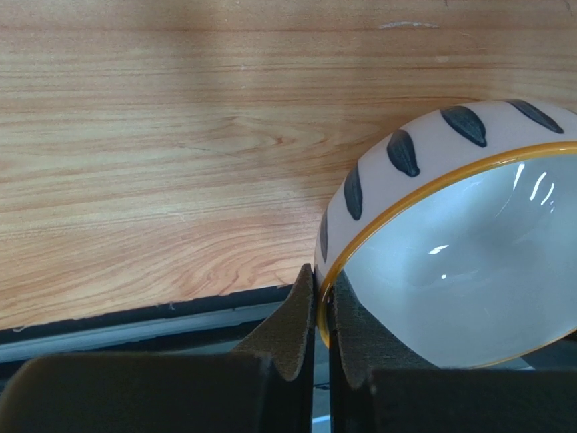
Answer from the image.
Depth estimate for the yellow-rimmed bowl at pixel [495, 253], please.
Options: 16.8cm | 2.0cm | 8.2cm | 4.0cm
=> 16.8cm
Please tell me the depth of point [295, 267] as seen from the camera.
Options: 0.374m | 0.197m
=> 0.197m
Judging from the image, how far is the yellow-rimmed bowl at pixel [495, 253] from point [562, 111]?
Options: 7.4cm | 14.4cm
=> 7.4cm
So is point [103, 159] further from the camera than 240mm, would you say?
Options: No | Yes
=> No
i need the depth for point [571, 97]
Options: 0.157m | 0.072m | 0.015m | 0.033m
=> 0.157m
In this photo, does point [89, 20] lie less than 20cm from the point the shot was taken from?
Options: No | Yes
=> Yes
